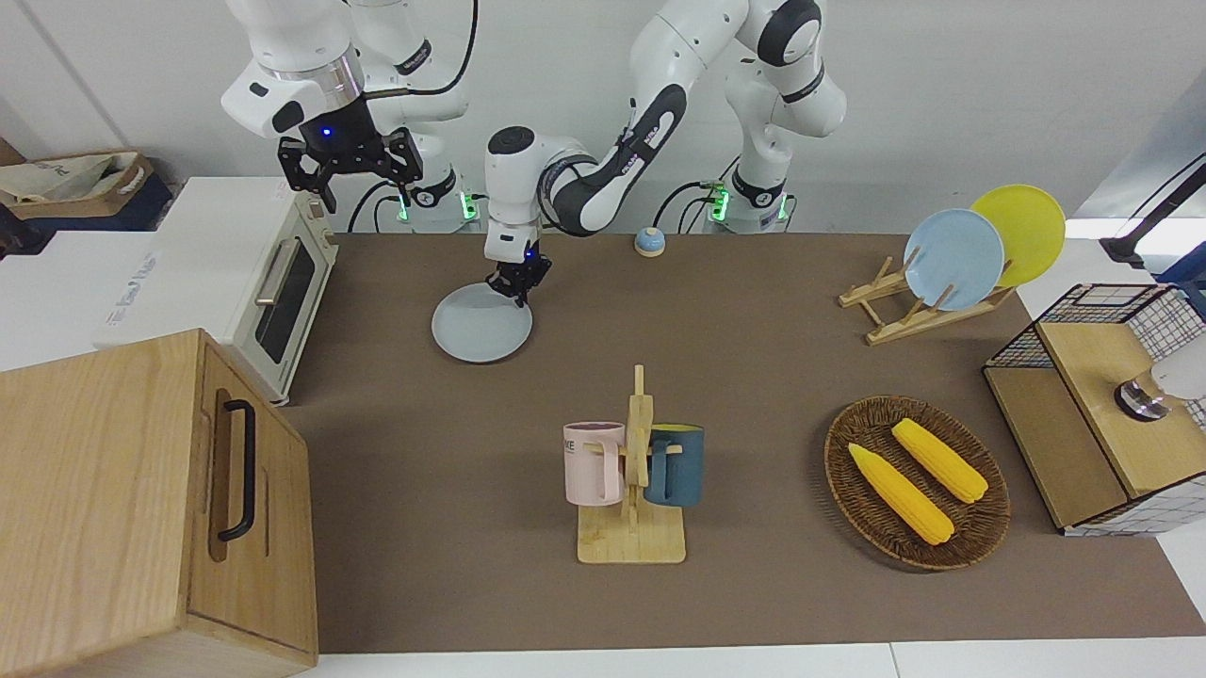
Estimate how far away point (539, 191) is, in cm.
92.5
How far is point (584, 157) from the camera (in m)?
0.894
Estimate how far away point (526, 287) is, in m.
1.085
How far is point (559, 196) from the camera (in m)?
0.852
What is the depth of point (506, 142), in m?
0.842
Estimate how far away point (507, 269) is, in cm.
102.4
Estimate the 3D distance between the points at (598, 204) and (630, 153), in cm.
8.7
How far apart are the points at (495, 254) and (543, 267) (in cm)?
17.1
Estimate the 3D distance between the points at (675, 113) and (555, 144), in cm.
18.7
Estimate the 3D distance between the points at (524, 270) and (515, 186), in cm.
20.9
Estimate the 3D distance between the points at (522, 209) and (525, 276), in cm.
17.3
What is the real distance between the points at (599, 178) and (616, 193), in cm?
3.9
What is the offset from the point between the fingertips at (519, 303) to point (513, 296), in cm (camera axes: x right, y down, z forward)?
-0.5, -1.2, -3.7
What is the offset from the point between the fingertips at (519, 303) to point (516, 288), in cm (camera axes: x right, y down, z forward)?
0.2, -2.5, -5.4
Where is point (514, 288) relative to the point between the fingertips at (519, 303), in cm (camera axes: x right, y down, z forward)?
0.0, -2.4, -6.2
